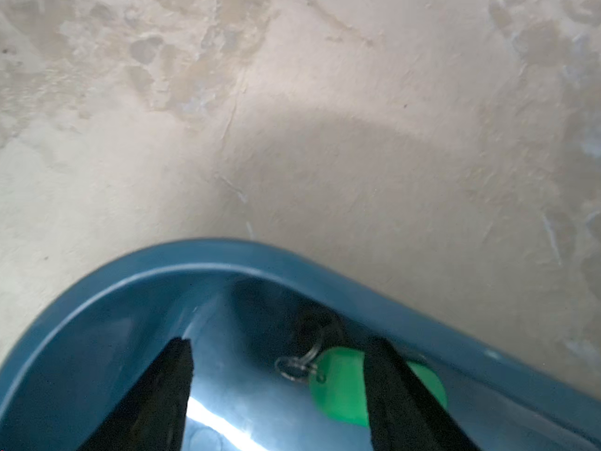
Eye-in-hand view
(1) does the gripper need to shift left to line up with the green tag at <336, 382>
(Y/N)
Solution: N.
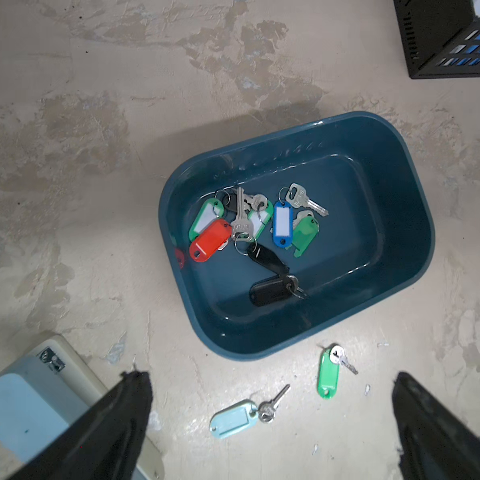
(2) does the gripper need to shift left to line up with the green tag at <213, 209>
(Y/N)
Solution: Y.
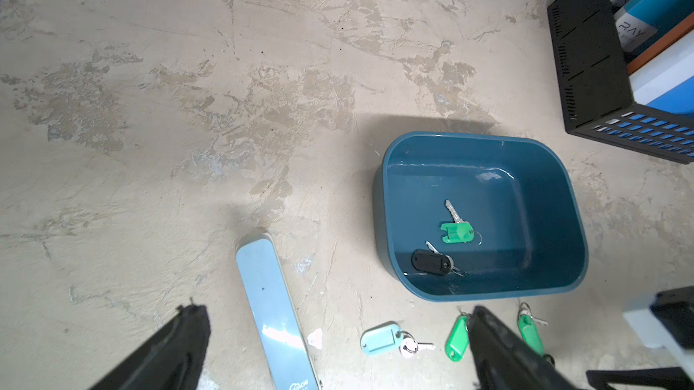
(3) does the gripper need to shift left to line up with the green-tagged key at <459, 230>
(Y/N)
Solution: N.
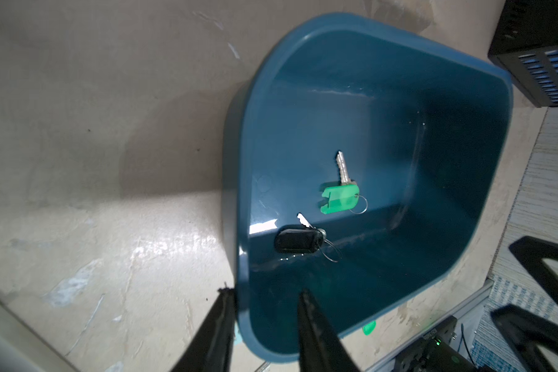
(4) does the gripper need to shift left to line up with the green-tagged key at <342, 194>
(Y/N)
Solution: N.
